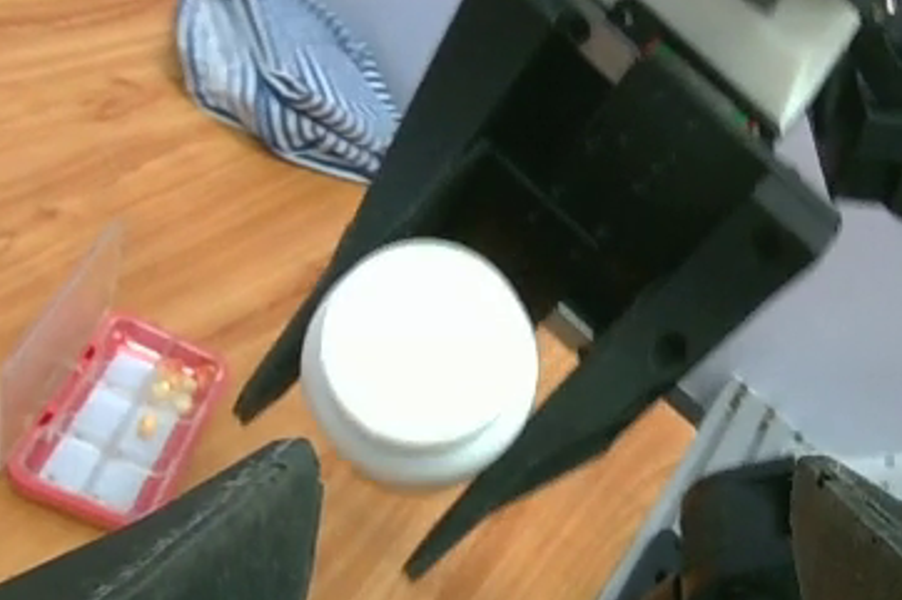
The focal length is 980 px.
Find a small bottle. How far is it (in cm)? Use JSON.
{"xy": [422, 359], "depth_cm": 18.2}
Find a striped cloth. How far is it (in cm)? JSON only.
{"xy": [272, 65], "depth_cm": 66.8}
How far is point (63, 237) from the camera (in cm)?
52.0
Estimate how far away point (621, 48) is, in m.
0.222
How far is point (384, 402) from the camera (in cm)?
18.0
